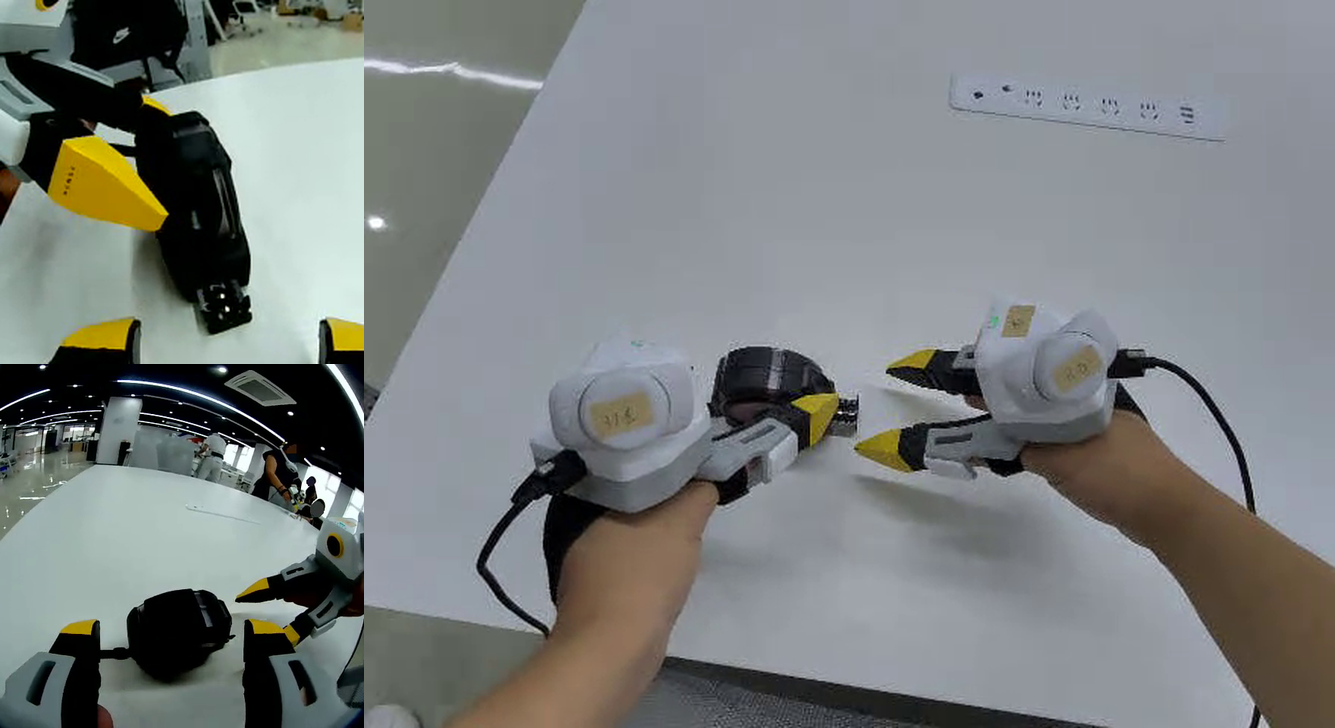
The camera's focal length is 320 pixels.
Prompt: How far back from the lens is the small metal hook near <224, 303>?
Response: around 6.0 in

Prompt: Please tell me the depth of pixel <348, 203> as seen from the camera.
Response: around 8.3 in

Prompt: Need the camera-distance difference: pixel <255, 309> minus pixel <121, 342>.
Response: around 2.9 in

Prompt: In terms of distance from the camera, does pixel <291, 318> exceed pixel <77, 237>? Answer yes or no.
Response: no

